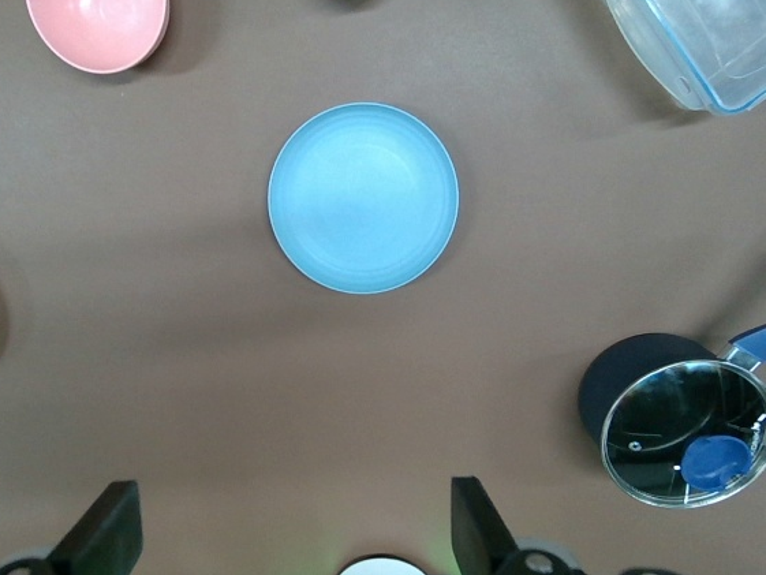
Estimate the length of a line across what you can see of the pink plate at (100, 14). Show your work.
Actual size ≈ 13.4 cm
Edge pixels: (32, 18), (167, 18)
Size in the image = 167 - 32 = 135 px
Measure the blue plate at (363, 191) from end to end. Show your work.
Actual size ≈ 19.8 cm
Edge pixels: (269, 198), (458, 198)
Size in the image = 458 - 269 = 189 px
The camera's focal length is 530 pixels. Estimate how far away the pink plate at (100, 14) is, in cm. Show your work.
Depth = focal length * actual size / size in the image = 530 * 13.4 / 135 = 52.6 cm
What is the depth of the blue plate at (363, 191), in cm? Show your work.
Depth = focal length * actual size / size in the image = 530 * 19.8 / 189 = 55.5 cm
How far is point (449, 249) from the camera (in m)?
0.576
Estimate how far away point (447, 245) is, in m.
0.574
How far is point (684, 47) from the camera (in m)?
0.436
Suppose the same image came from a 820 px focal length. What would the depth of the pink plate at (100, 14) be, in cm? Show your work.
Depth = focal length * actual size / size in the image = 820 * 13.4 / 135 = 81.4 cm
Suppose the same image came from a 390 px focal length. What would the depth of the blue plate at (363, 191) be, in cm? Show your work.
Depth = focal length * actual size / size in the image = 390 * 19.8 / 189 = 40.9 cm
